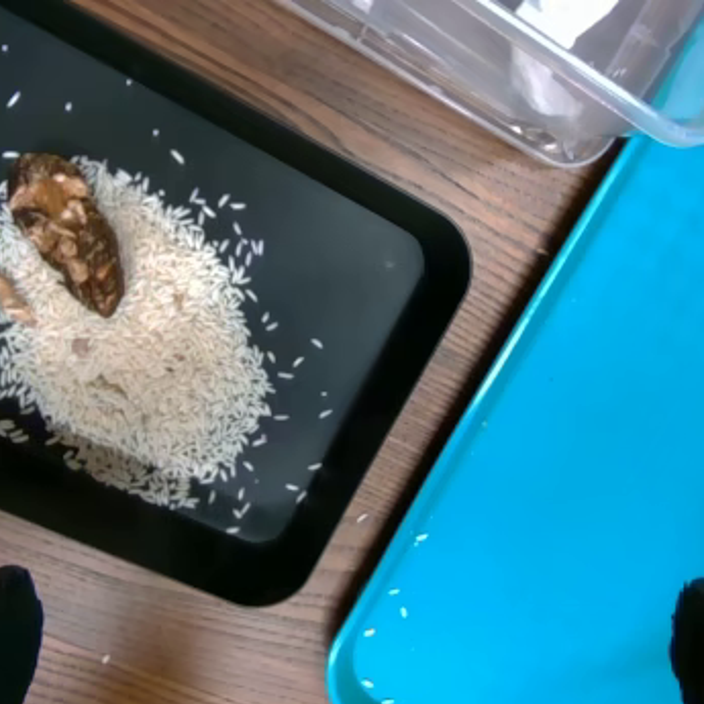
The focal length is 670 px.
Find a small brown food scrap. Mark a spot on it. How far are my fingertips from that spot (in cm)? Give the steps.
Where the fingertips would meet: at (352, 603), depth: about 9.5 cm
Small brown food scrap: at (60, 221), depth: about 25.5 cm
Ahead = object depth - fingertip depth = 25.5 - 9.5 = 16.0 cm
Right of the fingertips: about -11.5 cm
Down from the fingertips: about -9.1 cm
Total distance = sqrt(ahead^2 + right^2 + down^2) = sqrt(16.0^2 + (-11.5)^2 + (-9.1)^2) = 21.7 cm
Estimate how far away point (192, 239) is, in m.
0.282
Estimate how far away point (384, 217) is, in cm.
29.2
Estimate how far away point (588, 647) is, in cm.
35.8
